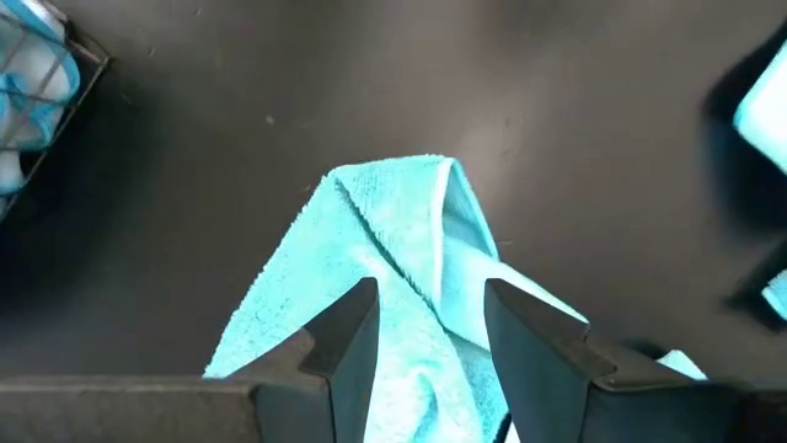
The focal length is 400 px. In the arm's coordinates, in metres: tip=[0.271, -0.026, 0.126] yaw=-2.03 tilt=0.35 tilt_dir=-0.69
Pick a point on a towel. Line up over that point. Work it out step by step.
Towel: at (396, 209)
Spot straight below the gripper: (400, 260)
Gap right in the picture ≈ -0.002 m
Gap up in the picture ≈ 0.027 m
Picture right, in the arm's axes = (cos(yaw), sin(yaw)) = (cos(-2.03), sin(-2.03)) = (-0.443, -0.896)
Picture up, in the arm's axes = (-sin(yaw), cos(yaw)) = (0.896, -0.443)
Move = gap right × picture right + gap up × picture up = -0.002 × (-0.443, -0.896) + 0.027 × (0.896, -0.443) = (0.025, -0.010) m
Goal = tip + move = (0.271, -0.026) + (0.025, -0.010) = (0.296, -0.036) m
Length of the move = √(0.025² + (-0.010)²) = 0.027 m
Lined up before the move (within 0.02 m)? 0.027 ≥ 0.02, so no
